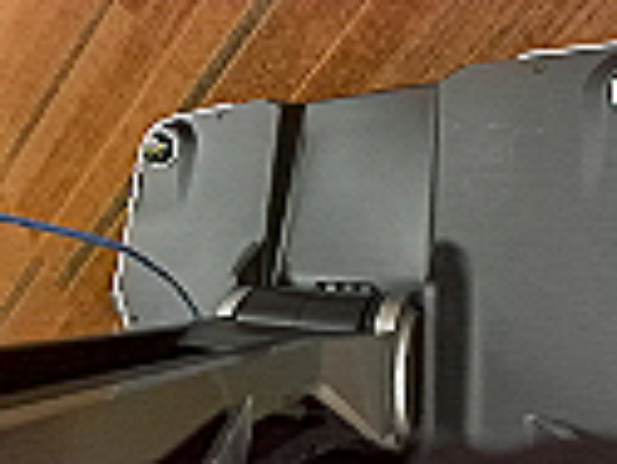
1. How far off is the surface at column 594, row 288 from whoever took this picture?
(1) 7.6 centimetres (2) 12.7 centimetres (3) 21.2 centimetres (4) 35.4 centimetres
(4)
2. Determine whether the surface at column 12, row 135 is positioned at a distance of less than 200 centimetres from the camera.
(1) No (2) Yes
(2)
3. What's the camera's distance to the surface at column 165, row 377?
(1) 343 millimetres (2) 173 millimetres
(2)
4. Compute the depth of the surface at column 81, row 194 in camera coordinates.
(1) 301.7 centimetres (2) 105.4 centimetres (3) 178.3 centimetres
(2)
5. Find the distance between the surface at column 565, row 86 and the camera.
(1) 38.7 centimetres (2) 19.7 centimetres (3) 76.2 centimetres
(1)
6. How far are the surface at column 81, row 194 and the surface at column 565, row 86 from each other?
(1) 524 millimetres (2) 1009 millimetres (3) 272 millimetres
(2)
